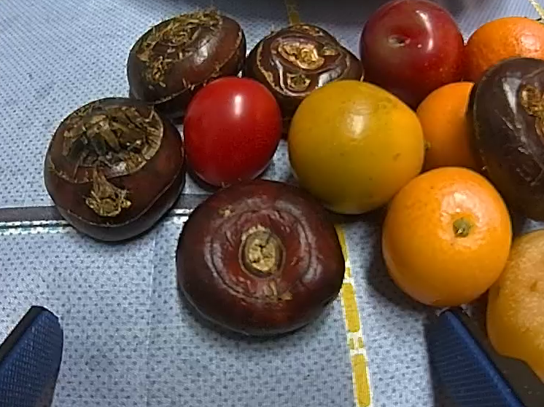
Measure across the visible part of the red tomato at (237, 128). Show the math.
Actual size ≈ 2.9 cm
Edges: (184, 142), (282, 118)
Size in pixels = √((282 - 184)² + (142 - 118)²) = 101 px
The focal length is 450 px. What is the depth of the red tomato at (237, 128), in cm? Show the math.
Distance = focal length · actual size / size in pixels = 450 · 2.9 / 101 = 12.9 cm
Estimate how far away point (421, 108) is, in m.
0.129
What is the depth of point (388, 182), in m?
0.108
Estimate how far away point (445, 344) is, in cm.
10.0
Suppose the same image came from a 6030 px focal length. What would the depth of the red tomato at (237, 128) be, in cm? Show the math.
Distance = focal length · actual size / size in pixels = 6030 · 2.9 / 101 = 173.1 cm
